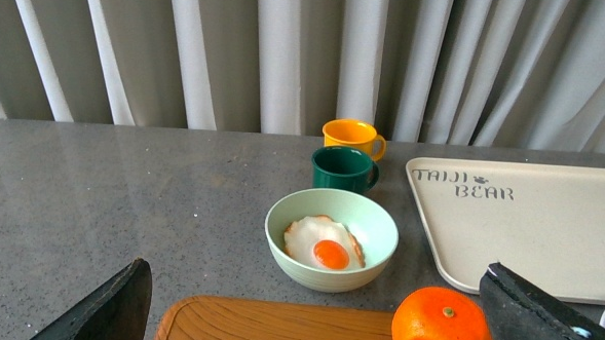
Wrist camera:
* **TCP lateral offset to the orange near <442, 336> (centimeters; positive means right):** 10.9
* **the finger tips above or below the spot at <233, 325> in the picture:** above
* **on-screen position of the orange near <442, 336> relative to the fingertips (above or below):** below
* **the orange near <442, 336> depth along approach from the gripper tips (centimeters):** 11.9
